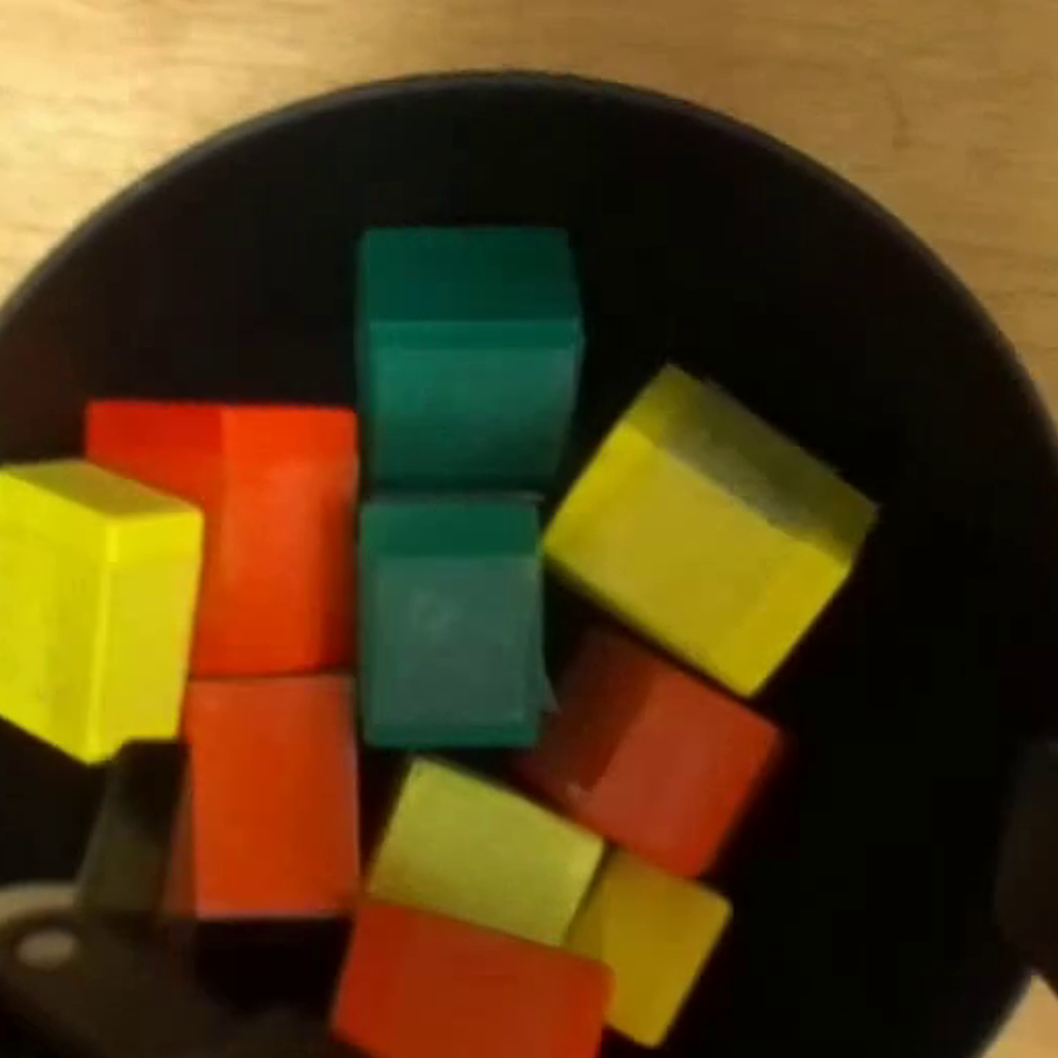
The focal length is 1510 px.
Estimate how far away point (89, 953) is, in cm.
11.4
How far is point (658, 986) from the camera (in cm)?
24.6
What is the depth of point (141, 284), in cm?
22.2
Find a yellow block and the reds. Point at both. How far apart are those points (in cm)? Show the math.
Yellow block: pixel (87, 620), depth ≈ 21.5 cm
Reds: pixel (271, 763), depth ≈ 23.5 cm
Offset across the image ≈ 3.3 cm
Depth offset = 23.5 − 21.5 = 2.0 cm
Straight-line distance = √(offset across the image² + depth offset²) = √(3.3² + 2.0²) = 3.9 cm
